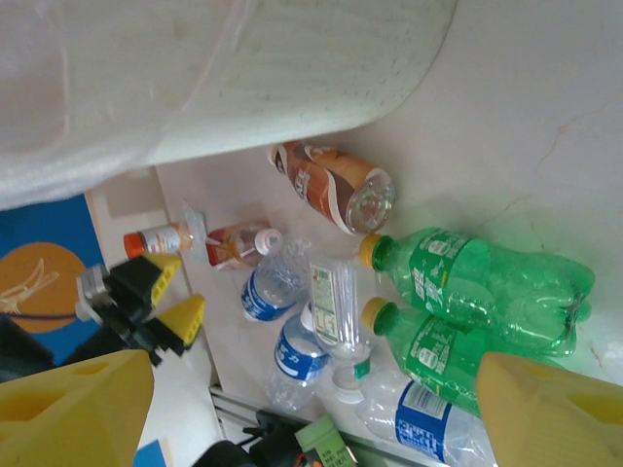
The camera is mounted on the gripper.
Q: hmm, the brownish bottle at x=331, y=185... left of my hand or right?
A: Right.
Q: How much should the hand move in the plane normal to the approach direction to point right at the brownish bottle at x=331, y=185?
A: Right 0.014 meters, then down 0.032 meters.
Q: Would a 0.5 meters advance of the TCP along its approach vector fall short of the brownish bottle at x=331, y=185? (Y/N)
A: N.
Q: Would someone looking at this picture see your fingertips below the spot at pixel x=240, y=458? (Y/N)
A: N.
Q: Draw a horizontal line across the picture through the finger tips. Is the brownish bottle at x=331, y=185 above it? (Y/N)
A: Y.
